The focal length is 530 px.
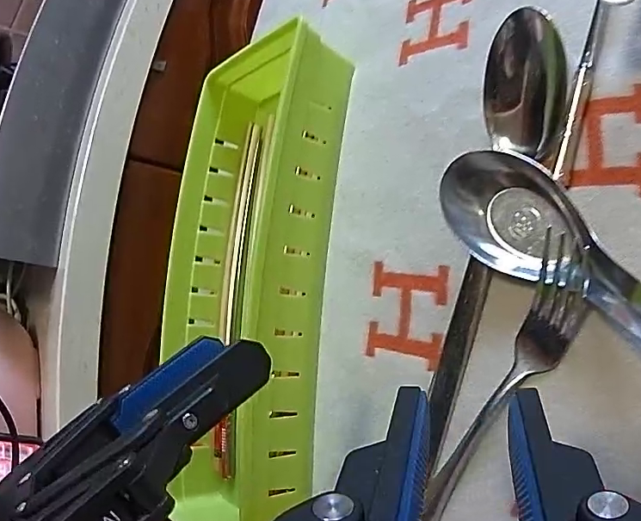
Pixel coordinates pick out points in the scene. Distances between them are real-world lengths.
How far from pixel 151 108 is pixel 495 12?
0.358m

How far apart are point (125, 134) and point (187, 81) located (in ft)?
0.318

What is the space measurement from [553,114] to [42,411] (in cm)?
53.2

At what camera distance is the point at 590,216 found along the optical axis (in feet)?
0.556

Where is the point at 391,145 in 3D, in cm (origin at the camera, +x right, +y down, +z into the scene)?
(3.4, -5.8, 26.1)

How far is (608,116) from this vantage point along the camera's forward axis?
16.8 centimetres

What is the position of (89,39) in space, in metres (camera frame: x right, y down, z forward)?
(-0.249, -0.218, 0.471)

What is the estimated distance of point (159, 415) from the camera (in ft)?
0.523

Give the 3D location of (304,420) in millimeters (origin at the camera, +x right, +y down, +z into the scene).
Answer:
(-11, 83, 269)

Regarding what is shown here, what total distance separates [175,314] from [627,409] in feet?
0.912

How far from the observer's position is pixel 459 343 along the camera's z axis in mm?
204

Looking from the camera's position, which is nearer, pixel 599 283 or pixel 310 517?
pixel 310 517

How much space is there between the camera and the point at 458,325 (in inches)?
8.10

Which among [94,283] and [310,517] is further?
[94,283]

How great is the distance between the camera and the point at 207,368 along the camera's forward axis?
18.0 cm

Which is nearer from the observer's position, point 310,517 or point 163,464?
point 310,517

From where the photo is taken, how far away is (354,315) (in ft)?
0.856

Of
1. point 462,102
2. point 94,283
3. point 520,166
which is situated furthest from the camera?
point 94,283

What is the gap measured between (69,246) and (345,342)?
0.285m

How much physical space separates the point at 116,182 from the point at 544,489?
17.34 inches

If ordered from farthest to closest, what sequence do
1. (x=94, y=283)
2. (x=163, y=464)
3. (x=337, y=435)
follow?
(x=94, y=283) → (x=337, y=435) → (x=163, y=464)

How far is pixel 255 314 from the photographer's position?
0.826 feet

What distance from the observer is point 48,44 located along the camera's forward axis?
44.3cm
